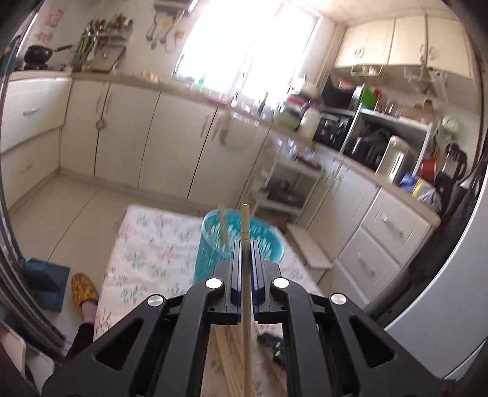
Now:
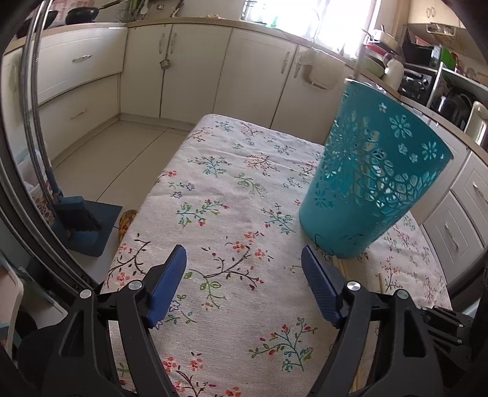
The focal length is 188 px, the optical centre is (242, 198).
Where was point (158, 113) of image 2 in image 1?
[92, 172]
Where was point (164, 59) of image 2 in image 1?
[99, 120]
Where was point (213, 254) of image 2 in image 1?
hidden
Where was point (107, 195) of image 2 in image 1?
[56, 255]
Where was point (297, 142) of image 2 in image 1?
[197, 226]
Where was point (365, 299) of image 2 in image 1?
on the gripper
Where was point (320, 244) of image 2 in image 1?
hidden
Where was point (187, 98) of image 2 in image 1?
[118, 160]
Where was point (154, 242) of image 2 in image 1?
[113, 313]
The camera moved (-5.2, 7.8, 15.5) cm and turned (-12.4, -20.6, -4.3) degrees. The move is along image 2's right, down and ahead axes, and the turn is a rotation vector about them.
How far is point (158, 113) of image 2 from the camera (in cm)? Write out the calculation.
In image 1: (92, 172)
Lens distortion: too large to triangulate
Estimated depth ≈ 109.3 cm
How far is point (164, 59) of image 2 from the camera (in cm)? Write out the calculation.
In image 1: (99, 120)
Lens distortion: too large to triangulate
Estimated depth ≈ 83.5 cm
